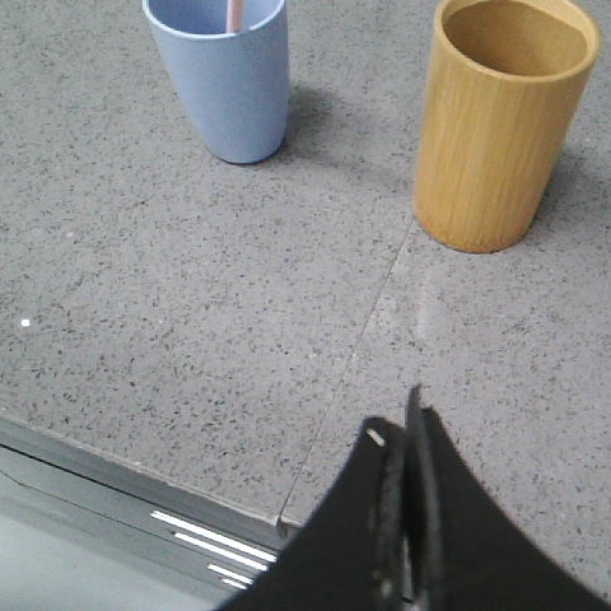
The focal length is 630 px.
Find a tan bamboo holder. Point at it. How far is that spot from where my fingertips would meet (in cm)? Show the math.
Where the fingertips would meet: pixel (406, 462), depth ≈ 11.7 cm
Tan bamboo holder: pixel (512, 63), depth ≈ 36.0 cm
Ahead = object depth - fingertip depth = 36.0 - 11.7 = 24.3 cm
Right of the fingertips ≈ 6.7 cm
Down from the fingertips ≈ -16.2 cm
Straight-line distance = √(ahead² + right² + down²) = √(24.3² + 6.7² + (-16.2)²) = 30.0 cm
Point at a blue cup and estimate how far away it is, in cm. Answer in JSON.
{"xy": [232, 77], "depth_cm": 35.3}
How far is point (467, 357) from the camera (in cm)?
35.4
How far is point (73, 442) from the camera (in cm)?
31.8
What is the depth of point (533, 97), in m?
0.292
